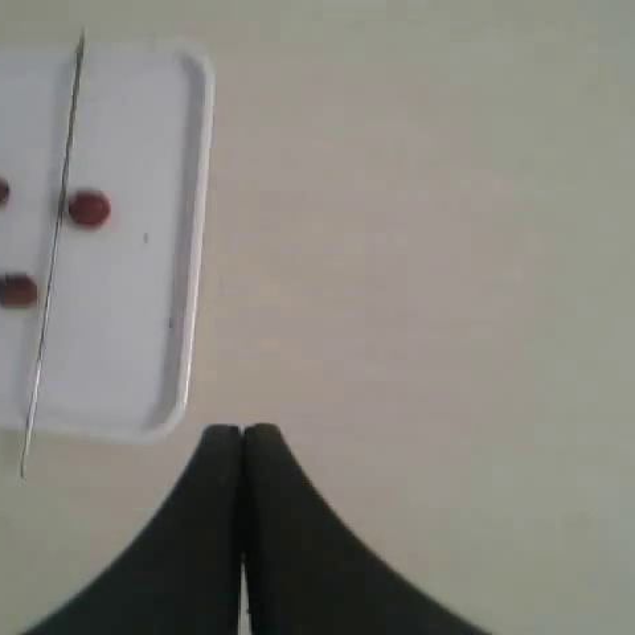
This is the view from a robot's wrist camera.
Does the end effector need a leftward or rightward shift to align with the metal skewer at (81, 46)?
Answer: The answer is left.
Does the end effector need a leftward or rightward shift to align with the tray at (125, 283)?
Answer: The answer is left.
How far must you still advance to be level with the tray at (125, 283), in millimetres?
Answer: About 287mm, forward only.
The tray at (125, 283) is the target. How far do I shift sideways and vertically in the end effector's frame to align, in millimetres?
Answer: The in-plane displacement from the gripper axis to the tray at (125, 283) amounts to 68mm to the left and 65mm down.
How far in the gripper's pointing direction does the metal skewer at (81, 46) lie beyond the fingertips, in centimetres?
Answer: Still 37.4cm.
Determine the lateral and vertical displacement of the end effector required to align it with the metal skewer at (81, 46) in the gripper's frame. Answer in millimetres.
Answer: It's 102mm to the left and 74mm up in the gripper's frame.
